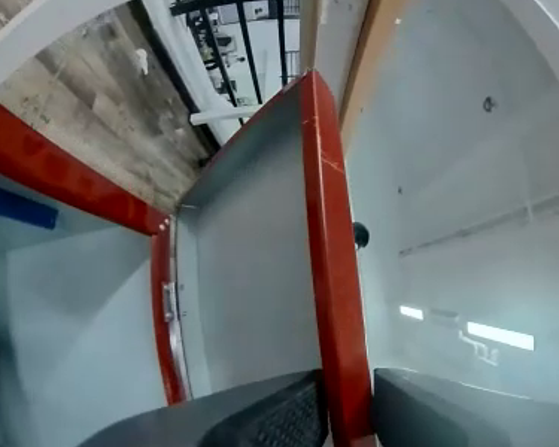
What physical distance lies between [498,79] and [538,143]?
3.633 ft

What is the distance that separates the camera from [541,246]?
1467 millimetres

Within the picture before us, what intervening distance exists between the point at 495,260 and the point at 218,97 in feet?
12.409

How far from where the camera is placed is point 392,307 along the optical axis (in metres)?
5.103

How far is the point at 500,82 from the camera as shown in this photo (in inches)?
73.86

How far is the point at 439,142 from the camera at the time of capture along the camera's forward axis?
3.299m

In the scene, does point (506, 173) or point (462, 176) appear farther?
point (462, 176)

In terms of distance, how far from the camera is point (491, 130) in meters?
2.168

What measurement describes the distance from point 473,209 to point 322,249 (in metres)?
3.873

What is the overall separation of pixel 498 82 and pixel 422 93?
1.699m

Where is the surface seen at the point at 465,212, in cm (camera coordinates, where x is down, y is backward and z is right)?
(-29.2, -281.9, 291.4)

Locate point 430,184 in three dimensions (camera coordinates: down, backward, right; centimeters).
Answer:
(-86.5, -368.9, 280.0)

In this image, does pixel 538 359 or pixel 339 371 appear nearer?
pixel 339 371

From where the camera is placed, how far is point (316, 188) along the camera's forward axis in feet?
0.347

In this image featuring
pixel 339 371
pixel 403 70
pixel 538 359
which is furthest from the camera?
pixel 403 70

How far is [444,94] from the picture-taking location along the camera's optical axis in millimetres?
2954

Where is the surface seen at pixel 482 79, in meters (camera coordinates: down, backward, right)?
(-2.245, -2.156, 2.629)

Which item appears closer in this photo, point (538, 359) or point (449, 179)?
point (538, 359)

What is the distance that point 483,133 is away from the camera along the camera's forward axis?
230.5 cm

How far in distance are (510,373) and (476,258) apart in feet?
6.209

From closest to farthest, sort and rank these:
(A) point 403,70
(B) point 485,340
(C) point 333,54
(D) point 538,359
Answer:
(C) point 333,54 < (D) point 538,359 < (B) point 485,340 < (A) point 403,70

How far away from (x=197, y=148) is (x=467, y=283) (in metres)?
4.057

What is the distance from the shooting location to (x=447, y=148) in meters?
3.092
